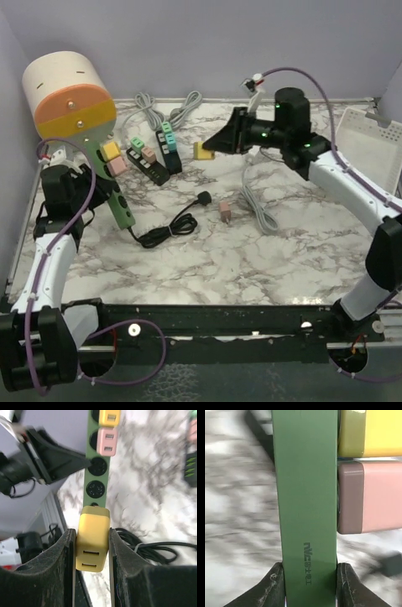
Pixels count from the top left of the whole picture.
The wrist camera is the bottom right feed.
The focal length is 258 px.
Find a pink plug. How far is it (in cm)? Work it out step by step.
Location: (375, 496)
Opposite edges: (375, 461), (375, 531)
Span in pixels = 531 - 461 = 70 px
Real span: about 4.0 cm
Distance from the camera = focal length * real span / span in pixels = 258 * 4.0 / 70 = 14.7 cm
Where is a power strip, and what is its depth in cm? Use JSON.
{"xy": [307, 509], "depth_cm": 12.4}
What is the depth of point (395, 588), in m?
0.421
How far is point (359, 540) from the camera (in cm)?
39.2
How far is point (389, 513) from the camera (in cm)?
15.2
